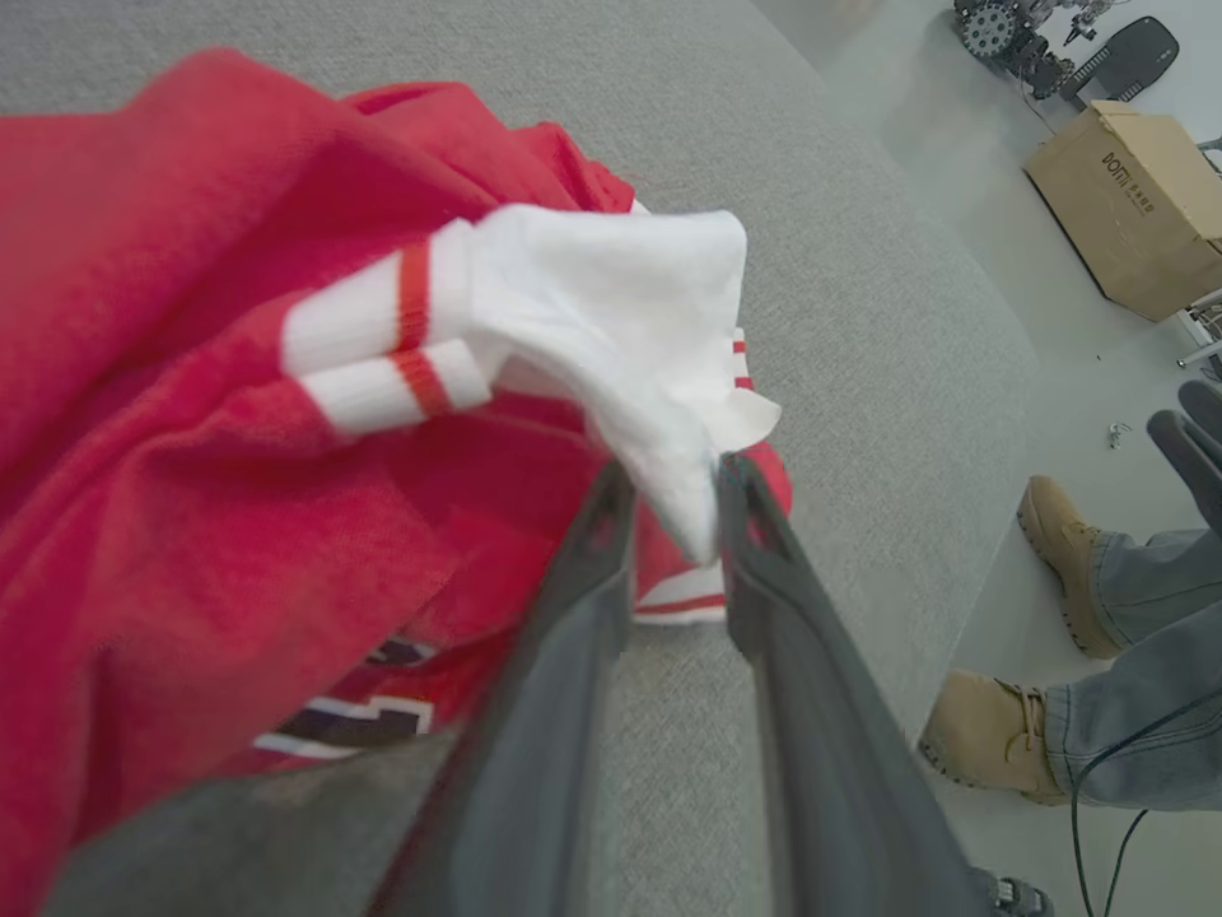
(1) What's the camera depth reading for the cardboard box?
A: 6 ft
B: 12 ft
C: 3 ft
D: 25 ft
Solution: A
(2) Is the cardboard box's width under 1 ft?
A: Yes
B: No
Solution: B
